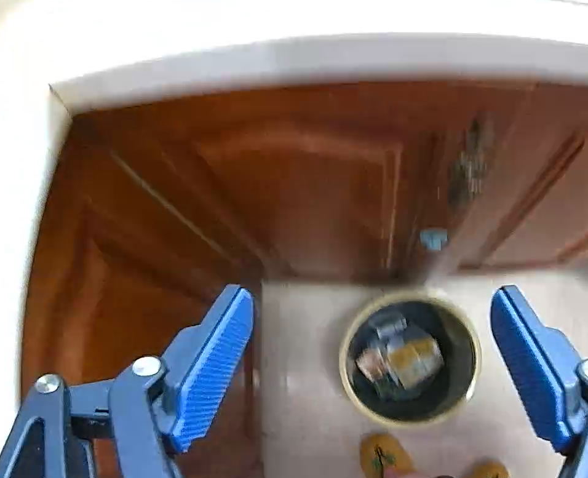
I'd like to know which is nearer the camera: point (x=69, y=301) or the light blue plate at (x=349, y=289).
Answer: can't see any light blue plate
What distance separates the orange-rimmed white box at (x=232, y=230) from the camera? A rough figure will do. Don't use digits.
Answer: orange-rimmed white box not found
How far does the cabinets at (x=307, y=176) sit from point (x=238, y=167)? A rough figure will do. Don't use digits.
Answer: three inches
Give the depth of the trash bin relative to the camera. A rough figure will do. Don't use digits.
Answer: thirty inches
